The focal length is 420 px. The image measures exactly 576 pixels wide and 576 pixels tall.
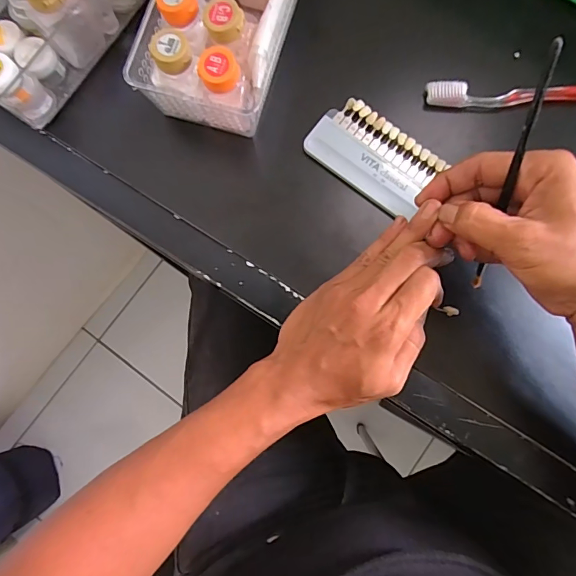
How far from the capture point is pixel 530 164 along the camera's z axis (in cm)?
26.8

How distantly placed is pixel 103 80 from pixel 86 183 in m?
0.109

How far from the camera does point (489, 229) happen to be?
265 mm

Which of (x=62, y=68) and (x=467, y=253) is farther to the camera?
(x=62, y=68)

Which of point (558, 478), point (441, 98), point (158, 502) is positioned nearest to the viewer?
point (158, 502)

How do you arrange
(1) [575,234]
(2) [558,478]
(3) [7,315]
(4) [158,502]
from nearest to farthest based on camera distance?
(1) [575,234], (4) [158,502], (2) [558,478], (3) [7,315]

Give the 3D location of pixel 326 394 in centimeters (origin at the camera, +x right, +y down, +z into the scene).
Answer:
(2.9, 7.9, 31.0)

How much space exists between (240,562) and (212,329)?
24.3cm

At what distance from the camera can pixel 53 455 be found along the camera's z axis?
3.312 ft

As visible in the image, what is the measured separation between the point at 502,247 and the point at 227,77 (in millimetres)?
234

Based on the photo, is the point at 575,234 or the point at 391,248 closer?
the point at 575,234

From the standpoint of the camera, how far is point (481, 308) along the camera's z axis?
1.206ft

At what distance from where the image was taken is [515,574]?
462 mm

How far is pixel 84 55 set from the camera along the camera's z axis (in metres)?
0.386

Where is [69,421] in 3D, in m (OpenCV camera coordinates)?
(-0.542, 0.331, 1.034)

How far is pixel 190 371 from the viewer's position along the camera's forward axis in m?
0.512

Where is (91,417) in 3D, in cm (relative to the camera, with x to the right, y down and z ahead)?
(-49.6, 32.6, 105.2)

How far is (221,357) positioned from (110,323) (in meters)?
0.680

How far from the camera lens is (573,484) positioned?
1.110 feet

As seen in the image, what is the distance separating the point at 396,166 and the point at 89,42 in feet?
0.991

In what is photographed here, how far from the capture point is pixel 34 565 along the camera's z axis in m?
0.275

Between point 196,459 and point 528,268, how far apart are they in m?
0.261
